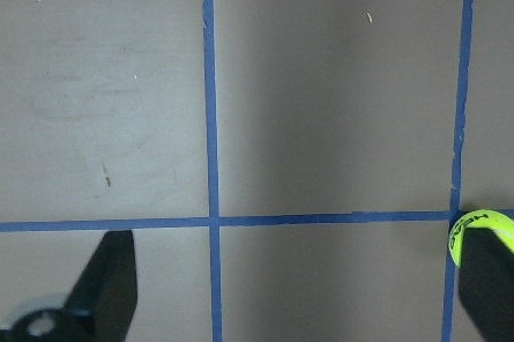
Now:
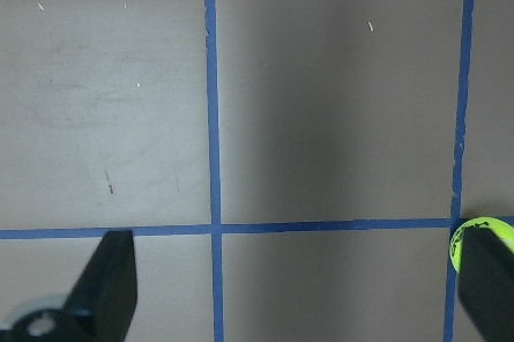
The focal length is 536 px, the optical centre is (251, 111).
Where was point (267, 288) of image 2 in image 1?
[265, 280]
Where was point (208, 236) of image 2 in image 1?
[206, 228]
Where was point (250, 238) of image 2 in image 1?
[248, 231]
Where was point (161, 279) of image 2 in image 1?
[159, 271]
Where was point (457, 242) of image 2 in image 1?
[457, 235]
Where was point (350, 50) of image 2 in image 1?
[349, 41]
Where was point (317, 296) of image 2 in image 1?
[315, 289]
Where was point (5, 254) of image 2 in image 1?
[2, 247]
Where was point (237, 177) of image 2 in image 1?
[235, 169]
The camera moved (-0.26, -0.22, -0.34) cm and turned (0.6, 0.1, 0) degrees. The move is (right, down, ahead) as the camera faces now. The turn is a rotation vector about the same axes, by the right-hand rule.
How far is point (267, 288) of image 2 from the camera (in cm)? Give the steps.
Same point in image 1: (265, 280)
Lens distortion: small
With the camera's turn undone = (265, 280) rotated by (-0.6, -0.1, 0) degrees = (264, 286)
Shift in x = 264 - 267 = -3 px, too small to triangulate
Estimated depth ≈ 53.6 cm
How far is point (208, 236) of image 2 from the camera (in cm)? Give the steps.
Same point in image 1: (206, 228)
Lens distortion: small
With the camera's turn undone = (206, 228) rotated by (-0.6, -0.1, 0) degrees = (205, 234)
Shift in x = 205 - 208 = -3 px, too small to triangulate
Estimated depth ≈ 52.8 cm
